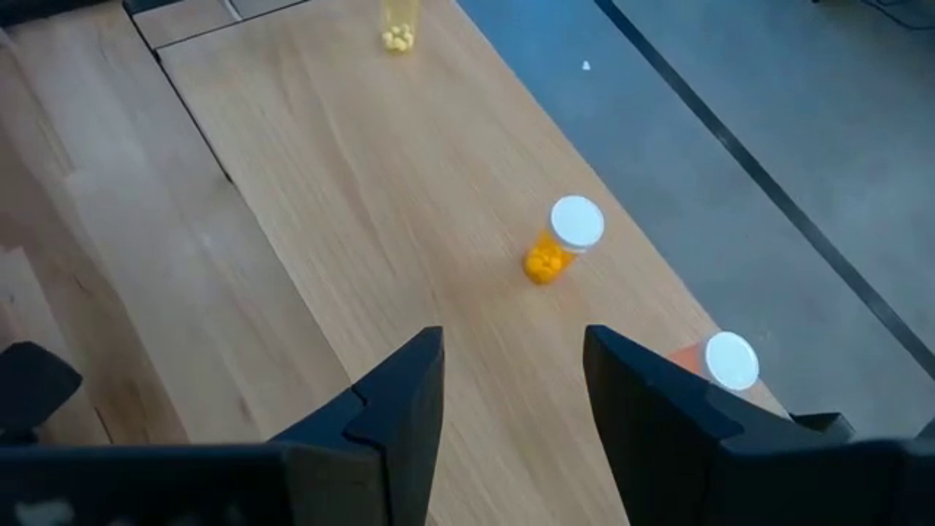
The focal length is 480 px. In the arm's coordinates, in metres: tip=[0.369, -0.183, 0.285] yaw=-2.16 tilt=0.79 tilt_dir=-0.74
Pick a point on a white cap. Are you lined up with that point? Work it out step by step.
White cap: pixel (576, 218)
Where the gripper would land if lowered vertically: (454, 415)
Error right in the image ≈ 0.049 m
Error up in the image ≈ 0.083 m
Image right, in the arm's axes = (cos(yaw), sin(yaw)) = (cos(-2.16), sin(-2.16)) = (-0.556, -0.831)
Image up, in the arm's axes = (-sin(yaw), cos(yaw)) = (0.831, -0.556)
Move = error right · image right + error up · image up = 0.049 · (-0.556, -0.831) + 0.083 · (0.831, -0.556) = (0.042, -0.087) m
New position = tip + move = (0.369, -0.183) + (0.042, -0.087) = (0.411, -0.270) m
Distance to move = √(0.042² + (-0.087)²) = 0.097 m
Lined up (within 0.02 m)? 0.097 ≥ 0.02, so no
